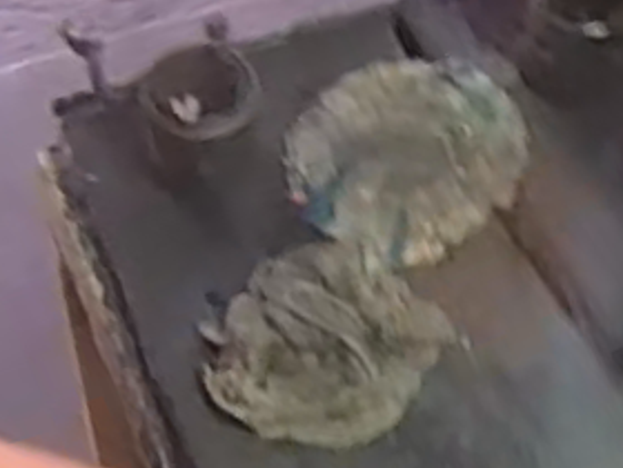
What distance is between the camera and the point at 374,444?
88.5cm

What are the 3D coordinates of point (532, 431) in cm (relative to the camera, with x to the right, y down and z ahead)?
(14.9, 13.3, 88.1)

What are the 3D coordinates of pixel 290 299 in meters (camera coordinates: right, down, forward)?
(-0.014, 0.044, 0.896)

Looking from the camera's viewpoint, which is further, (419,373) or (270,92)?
(270,92)

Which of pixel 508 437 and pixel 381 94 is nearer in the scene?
pixel 508 437

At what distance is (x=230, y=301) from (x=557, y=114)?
0.315m

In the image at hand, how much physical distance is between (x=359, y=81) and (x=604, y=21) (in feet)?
0.646

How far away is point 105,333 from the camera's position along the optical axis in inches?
36.89

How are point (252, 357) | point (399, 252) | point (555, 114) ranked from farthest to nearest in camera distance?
point (555, 114), point (399, 252), point (252, 357)

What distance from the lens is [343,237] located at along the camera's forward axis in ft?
3.098

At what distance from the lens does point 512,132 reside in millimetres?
998

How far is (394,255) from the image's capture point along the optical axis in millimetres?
941

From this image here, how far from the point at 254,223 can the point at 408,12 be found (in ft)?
0.802

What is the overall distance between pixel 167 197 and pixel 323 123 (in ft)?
0.436

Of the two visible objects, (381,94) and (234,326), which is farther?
(381,94)

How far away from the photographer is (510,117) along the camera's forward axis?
100.2 centimetres

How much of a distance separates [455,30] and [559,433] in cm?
35.7

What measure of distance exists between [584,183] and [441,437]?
0.741 feet

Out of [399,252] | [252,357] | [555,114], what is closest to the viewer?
[252,357]

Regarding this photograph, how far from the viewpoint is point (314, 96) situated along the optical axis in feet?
3.367

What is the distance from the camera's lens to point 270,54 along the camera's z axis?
3.383 ft

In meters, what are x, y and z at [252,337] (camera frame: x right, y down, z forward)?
(-0.039, 0.068, 0.876)

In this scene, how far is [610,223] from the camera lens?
0.934m
